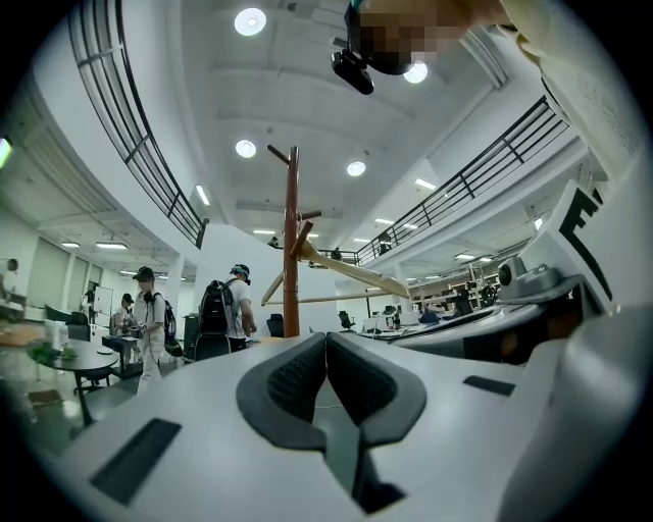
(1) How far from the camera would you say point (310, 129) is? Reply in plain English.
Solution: Point (310, 129) sits about 2.96 meters away.
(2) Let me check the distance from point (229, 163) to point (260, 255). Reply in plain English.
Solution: Approximately 2.90 meters.
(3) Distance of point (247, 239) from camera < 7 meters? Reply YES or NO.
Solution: YES
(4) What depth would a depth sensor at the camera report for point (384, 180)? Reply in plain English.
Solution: That's 4.20 meters.
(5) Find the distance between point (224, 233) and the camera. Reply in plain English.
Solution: Roughly 4.26 meters from the viewpoint.
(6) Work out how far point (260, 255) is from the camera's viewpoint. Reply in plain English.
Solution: It's 4.56 meters away.
